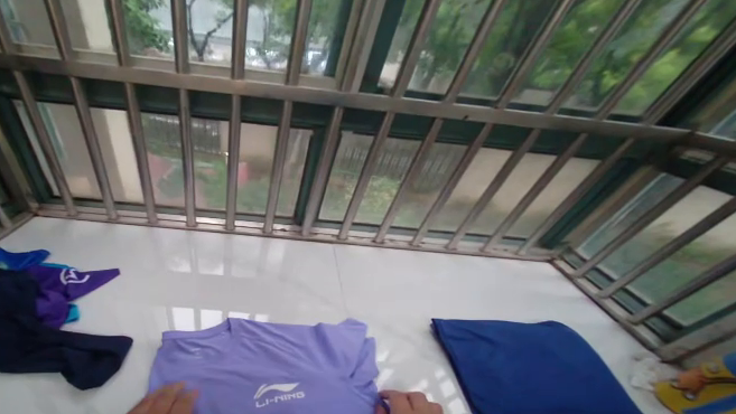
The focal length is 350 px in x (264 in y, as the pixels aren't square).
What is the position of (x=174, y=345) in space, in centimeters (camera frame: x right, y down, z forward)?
(-30.5, 28.9, 46.1)

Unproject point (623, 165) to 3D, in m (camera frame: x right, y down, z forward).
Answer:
(0.546, -0.100, 1.000)

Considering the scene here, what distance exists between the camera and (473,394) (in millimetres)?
536

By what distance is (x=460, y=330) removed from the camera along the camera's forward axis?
2.142 feet

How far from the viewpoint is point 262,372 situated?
18.22 inches

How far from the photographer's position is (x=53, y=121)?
5.727 feet

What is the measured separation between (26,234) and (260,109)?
0.765 m

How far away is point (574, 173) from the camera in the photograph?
38.43 inches

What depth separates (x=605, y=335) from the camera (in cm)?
87.4

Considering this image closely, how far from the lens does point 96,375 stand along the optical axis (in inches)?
14.28

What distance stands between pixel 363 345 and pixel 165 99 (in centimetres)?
74.5

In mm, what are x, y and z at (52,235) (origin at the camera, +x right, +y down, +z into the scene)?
(-848, 81, 775)

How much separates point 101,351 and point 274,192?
0.580 m

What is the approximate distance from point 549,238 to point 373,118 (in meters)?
0.713

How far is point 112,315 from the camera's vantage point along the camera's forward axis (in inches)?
40.94

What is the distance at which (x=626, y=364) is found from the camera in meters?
0.745
